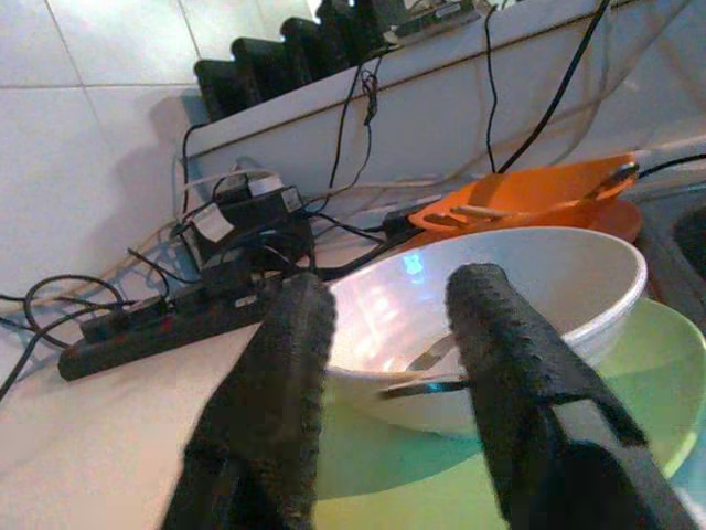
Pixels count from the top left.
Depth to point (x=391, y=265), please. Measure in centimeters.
28.5 cm

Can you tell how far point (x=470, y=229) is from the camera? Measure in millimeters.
355 mm

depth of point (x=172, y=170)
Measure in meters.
0.767 m

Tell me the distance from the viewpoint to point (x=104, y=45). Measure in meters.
0.691 m

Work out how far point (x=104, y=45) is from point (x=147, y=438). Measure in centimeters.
65.3 cm

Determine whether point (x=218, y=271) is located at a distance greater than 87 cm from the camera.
No

